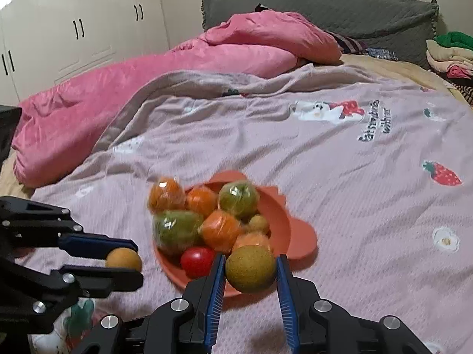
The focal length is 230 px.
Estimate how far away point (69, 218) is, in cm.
14.6
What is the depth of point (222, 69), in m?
0.518
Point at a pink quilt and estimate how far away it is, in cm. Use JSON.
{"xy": [64, 119], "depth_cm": 36.9}
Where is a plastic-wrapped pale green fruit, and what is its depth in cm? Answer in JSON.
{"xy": [239, 198], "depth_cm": 22.4}
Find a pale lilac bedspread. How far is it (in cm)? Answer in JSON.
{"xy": [348, 179], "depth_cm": 26.8}
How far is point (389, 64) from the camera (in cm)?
103.3
